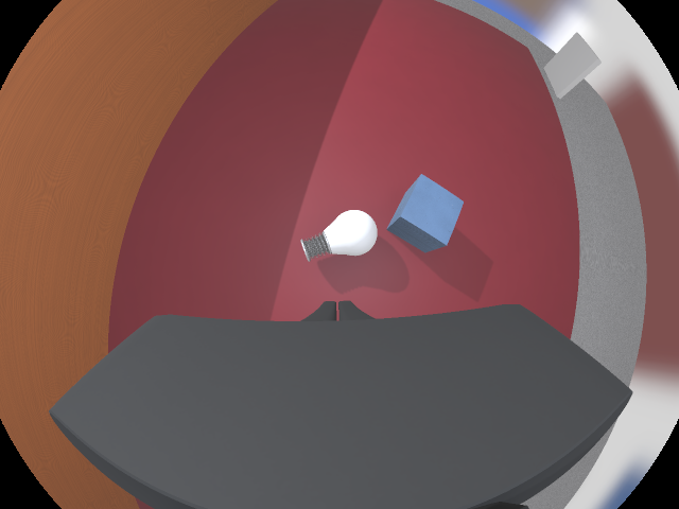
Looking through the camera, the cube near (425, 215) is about 223mm away.
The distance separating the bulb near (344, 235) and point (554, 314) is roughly 391mm.
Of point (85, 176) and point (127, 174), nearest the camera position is point (85, 176).
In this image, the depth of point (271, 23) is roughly 327mm.
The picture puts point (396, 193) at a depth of 284mm.
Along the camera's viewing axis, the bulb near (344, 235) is 228mm out.
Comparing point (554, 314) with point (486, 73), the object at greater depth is point (486, 73).
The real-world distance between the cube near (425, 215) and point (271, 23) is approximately 545mm.
